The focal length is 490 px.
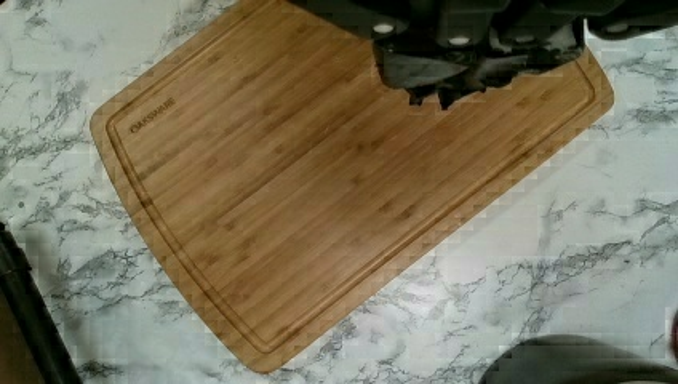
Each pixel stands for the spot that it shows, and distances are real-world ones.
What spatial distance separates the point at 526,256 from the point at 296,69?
26.8 centimetres

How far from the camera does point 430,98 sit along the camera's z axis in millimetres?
443

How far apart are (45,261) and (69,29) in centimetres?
23.7

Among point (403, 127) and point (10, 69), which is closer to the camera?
point (403, 127)

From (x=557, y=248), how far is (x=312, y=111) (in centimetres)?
24.9

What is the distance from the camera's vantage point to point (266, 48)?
466 mm

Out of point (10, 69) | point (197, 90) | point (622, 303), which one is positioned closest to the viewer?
point (622, 303)

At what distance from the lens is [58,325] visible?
46.1cm

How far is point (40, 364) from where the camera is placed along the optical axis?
1.198ft

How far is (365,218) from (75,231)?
0.917 ft

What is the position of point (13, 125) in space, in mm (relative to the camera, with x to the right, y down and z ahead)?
(-337, -62, 500)

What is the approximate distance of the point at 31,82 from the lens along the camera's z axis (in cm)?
50.6

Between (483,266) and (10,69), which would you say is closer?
(483,266)

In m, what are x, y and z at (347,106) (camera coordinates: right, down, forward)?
(0.001, -0.074, 0.450)

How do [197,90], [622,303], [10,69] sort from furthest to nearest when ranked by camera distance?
[10,69]
[197,90]
[622,303]

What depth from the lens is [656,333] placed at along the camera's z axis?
418 millimetres

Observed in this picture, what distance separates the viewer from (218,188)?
1.474 ft

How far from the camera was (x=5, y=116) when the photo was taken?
50.3 cm

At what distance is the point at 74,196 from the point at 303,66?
25.5 cm

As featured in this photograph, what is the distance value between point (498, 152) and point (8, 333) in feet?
1.362

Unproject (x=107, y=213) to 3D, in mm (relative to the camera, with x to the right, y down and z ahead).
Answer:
(-229, 25, 475)

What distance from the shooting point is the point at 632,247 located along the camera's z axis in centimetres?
42.9

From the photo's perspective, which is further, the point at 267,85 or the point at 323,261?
the point at 267,85
